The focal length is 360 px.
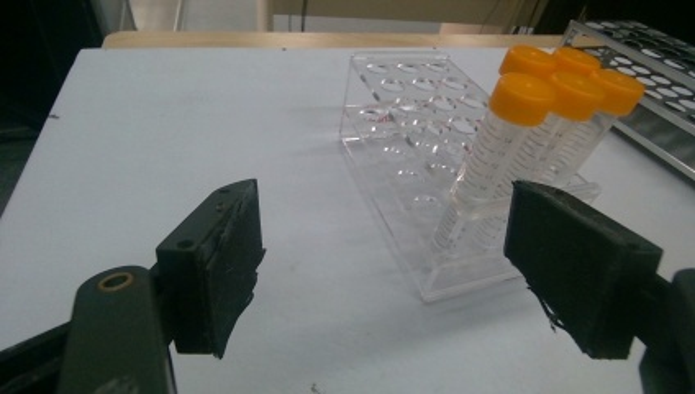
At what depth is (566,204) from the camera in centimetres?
8.1

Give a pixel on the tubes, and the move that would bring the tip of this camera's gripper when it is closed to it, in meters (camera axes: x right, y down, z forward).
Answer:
(510, 140), offset (0.053, -0.024, 0.026)

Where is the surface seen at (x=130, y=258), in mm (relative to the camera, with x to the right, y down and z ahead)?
(-118, 33, 193)

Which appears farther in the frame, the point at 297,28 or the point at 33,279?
the point at 297,28

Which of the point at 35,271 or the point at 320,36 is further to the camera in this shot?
the point at 320,36

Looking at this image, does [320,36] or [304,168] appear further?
[320,36]

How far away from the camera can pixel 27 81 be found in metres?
1.093

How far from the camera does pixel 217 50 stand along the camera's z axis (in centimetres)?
38.3

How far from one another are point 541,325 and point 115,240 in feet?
0.801

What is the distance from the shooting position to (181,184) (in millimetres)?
238

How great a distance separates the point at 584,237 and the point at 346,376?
5.02 inches

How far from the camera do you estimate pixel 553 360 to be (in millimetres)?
184

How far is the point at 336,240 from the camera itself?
0.724ft

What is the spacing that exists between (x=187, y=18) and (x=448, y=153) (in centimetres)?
246.7

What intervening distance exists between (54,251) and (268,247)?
0.369 feet

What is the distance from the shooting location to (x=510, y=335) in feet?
0.624

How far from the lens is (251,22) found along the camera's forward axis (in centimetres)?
223.8

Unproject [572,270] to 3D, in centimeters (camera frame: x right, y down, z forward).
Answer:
(4.9, 1.6, 7.6)
